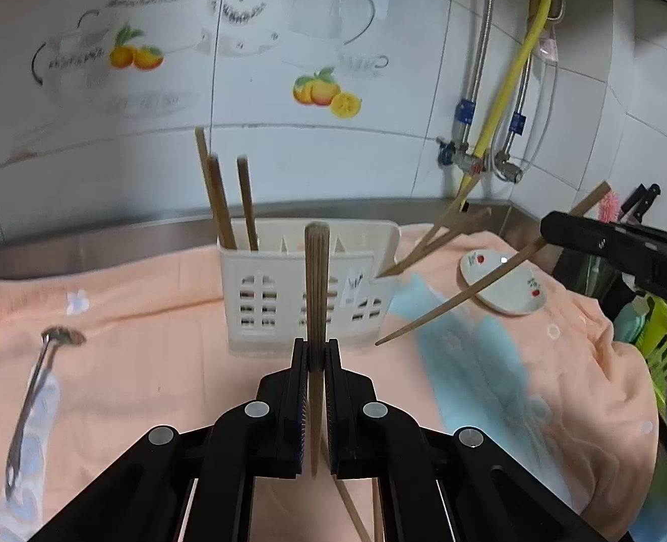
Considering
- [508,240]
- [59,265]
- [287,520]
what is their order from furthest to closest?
[508,240]
[59,265]
[287,520]

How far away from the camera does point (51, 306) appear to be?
294 mm

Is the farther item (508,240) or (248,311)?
(508,240)

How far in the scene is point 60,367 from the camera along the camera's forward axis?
243 millimetres

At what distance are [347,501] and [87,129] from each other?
47.4cm

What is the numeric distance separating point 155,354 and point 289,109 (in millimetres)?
340

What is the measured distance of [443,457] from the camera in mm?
65

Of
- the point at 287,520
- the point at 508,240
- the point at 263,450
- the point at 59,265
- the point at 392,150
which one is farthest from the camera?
the point at 508,240

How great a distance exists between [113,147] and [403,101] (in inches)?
15.67

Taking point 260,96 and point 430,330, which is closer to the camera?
point 260,96

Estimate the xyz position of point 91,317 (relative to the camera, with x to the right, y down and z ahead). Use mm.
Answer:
(-314, 62, 311)

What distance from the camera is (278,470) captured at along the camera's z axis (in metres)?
0.066

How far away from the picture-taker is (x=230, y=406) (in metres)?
0.284

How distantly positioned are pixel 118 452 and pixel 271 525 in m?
0.159

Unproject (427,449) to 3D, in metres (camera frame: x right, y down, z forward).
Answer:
(0.023, 0.043, 0.064)

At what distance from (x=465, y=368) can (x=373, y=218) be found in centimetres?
26.3

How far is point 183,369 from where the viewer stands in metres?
0.305

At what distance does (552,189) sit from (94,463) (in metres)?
0.875

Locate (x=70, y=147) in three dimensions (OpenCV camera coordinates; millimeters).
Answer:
(-307, -147, 245)

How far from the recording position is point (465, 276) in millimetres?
511

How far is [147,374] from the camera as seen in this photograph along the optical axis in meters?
0.285

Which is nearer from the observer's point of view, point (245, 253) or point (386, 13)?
point (245, 253)

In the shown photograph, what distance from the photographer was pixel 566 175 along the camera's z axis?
504mm
